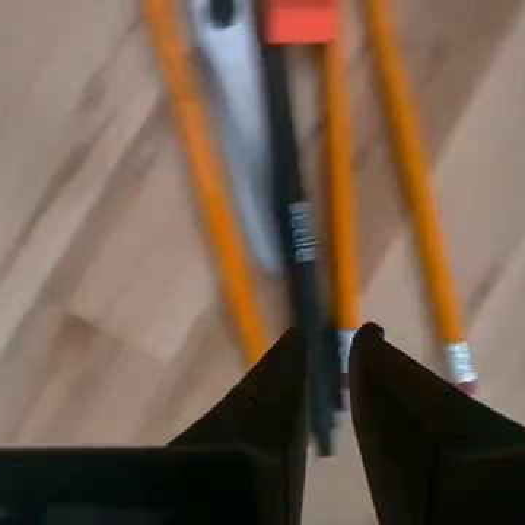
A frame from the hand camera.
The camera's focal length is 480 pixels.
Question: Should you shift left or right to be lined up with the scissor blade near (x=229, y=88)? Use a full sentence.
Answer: From the hand's current position, the scissor blade near (x=229, y=88) is to the left.

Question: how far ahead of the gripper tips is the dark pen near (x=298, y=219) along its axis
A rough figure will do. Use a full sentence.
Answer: Only counting the approach direction, the dark pen near (x=298, y=219) is forward of the fingertip plane by 5cm.

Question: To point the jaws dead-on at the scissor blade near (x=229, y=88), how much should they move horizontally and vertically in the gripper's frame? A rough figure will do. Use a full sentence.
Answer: The alignment correction needed for the scissor blade near (x=229, y=88) in the tool frame is 3cm left and 6cm up.

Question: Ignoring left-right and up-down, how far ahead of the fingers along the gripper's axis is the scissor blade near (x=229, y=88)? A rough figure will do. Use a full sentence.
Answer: Depth-wise, along the approach, the scissor blade near (x=229, y=88) lies in front of the fingers by 6cm.

